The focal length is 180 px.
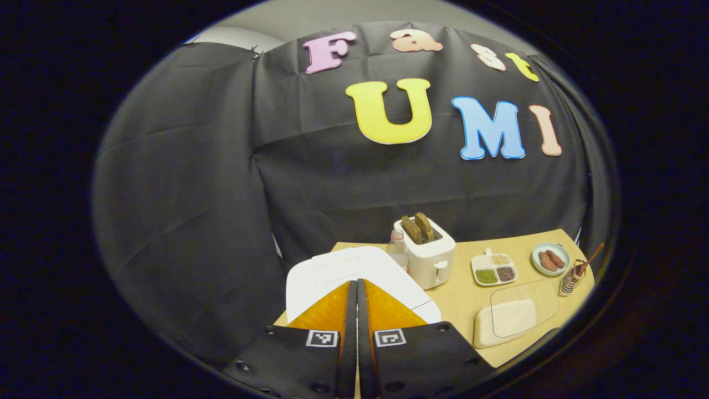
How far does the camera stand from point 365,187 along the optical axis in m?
0.755

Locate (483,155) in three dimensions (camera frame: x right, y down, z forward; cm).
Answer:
(55.0, -22.6, 58.9)

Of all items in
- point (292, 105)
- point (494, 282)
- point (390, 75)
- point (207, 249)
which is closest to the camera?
point (494, 282)

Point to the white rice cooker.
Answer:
[354, 271]

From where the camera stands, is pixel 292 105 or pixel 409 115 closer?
pixel 409 115

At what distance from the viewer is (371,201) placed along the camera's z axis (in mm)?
770

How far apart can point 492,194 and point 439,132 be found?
0.399 metres

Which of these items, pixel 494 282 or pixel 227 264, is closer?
pixel 494 282

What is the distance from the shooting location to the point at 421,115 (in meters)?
0.601

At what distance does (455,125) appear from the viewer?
0.583 metres

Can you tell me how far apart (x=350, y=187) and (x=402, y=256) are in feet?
1.393

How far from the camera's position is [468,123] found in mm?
561

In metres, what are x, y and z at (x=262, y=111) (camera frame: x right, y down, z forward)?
(-0.502, -0.555, 0.741)

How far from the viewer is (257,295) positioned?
68.4 cm

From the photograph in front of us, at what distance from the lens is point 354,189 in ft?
2.520

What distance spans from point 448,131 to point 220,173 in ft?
3.264

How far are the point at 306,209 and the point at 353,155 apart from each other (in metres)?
0.381

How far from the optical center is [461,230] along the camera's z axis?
0.719 m
